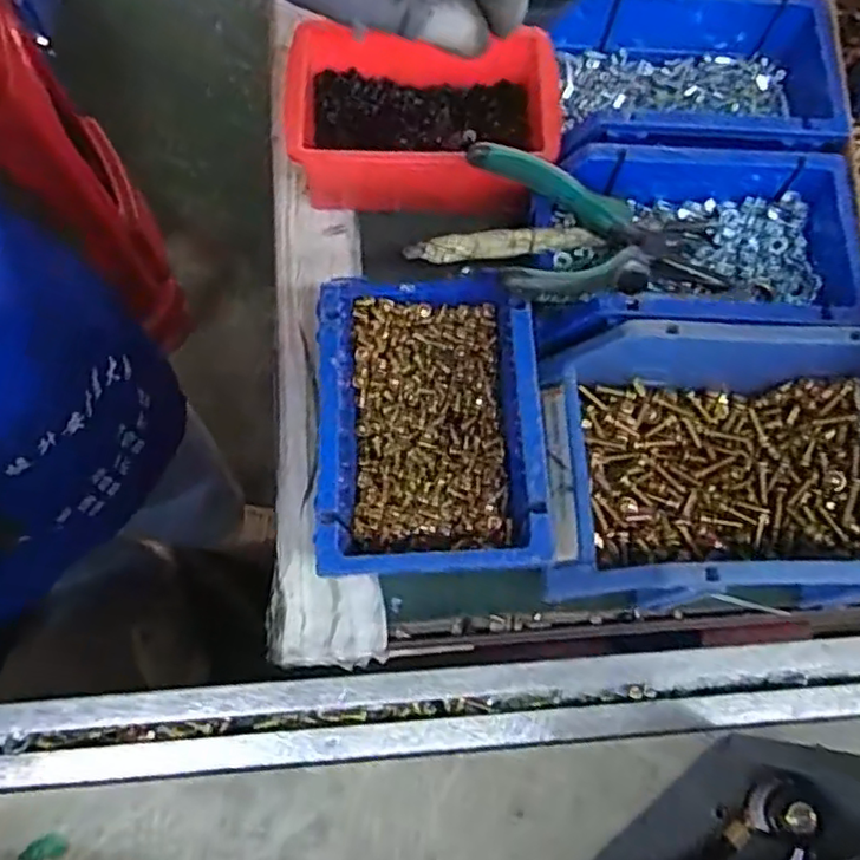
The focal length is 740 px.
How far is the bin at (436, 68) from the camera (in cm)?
42.8
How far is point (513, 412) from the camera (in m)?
0.325
